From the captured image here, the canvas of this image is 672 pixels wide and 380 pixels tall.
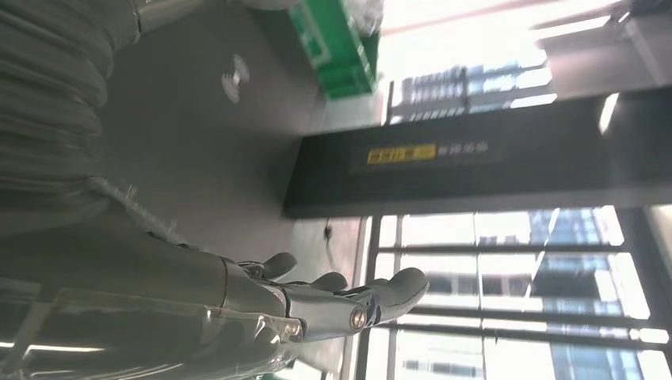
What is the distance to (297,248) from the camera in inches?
20.57

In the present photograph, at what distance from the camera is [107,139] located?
255 mm

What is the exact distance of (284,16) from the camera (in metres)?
0.57
